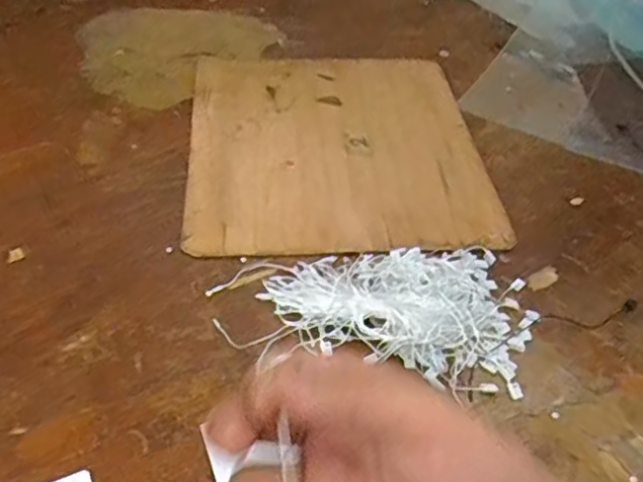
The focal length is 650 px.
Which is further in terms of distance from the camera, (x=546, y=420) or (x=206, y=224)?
(x=206, y=224)

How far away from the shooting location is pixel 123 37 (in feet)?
2.29

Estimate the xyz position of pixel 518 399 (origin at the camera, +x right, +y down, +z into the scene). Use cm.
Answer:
(11.7, 9.4, 38.7)

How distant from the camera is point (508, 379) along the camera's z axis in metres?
0.40

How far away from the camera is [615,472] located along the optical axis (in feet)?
1.18

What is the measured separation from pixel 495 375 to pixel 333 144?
25.6cm

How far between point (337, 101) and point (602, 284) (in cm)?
29.0

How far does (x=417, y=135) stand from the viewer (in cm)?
58.4

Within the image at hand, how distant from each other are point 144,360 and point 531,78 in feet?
1.56

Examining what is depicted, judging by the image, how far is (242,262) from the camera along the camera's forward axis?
1.512ft

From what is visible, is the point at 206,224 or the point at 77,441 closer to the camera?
the point at 77,441

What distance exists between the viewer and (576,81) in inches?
26.87

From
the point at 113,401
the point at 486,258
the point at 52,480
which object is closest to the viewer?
the point at 52,480

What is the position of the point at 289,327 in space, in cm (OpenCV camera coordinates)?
(-2.0, 5.5, 41.8)

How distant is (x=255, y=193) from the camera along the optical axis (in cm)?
51.1

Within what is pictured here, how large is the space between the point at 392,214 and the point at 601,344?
17.4 centimetres

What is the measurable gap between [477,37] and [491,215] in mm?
298

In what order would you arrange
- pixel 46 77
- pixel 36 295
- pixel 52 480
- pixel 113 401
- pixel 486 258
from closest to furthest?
pixel 52 480 → pixel 113 401 → pixel 36 295 → pixel 486 258 → pixel 46 77

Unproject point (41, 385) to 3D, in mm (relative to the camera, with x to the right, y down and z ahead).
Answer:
(-163, 84, 379)

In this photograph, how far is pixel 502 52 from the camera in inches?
27.49

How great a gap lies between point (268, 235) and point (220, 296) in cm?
6.6

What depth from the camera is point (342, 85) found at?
635 mm
